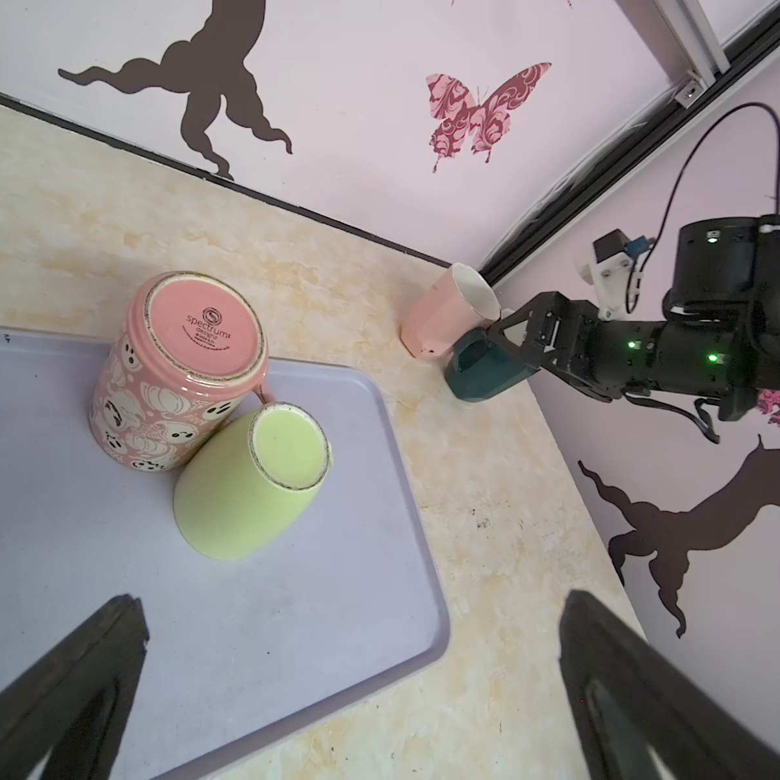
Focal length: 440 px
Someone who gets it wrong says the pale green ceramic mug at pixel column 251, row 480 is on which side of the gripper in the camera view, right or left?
Right
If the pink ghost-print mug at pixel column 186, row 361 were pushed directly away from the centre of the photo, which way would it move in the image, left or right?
Left
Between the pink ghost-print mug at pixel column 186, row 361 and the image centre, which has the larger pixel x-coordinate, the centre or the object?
The centre
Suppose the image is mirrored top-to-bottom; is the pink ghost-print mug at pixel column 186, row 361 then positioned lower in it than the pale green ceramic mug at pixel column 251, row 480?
Yes
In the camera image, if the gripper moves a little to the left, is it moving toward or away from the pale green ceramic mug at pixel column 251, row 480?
Toward
